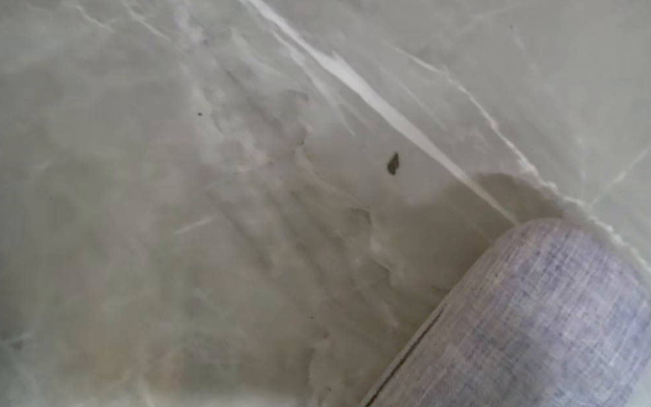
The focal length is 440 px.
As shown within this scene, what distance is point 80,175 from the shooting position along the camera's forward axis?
155 mm

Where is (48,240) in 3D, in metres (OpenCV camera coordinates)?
(-0.085, 0.012, 0.155)

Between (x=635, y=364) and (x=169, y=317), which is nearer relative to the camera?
(x=635, y=364)

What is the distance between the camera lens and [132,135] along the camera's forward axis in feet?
0.50

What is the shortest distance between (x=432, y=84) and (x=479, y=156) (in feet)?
0.09

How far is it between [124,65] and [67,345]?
0.280 feet

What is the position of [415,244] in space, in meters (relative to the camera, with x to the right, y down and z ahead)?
(0.031, 0.013, 0.143)

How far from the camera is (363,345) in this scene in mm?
144

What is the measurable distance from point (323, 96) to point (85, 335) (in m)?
0.10

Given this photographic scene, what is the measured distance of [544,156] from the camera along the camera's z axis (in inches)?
5.49

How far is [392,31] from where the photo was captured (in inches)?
5.73

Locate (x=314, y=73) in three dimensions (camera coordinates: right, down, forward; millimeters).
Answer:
(-2, -39, 148)

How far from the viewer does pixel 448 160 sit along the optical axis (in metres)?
0.14

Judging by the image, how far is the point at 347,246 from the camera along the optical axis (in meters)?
0.14

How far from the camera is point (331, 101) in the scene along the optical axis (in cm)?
14.7

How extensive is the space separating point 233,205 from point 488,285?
8.4 cm

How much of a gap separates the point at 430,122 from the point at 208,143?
0.07 m

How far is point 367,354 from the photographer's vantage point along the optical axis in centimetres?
14.4

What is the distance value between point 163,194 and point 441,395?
104 mm

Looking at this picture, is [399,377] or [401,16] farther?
[401,16]
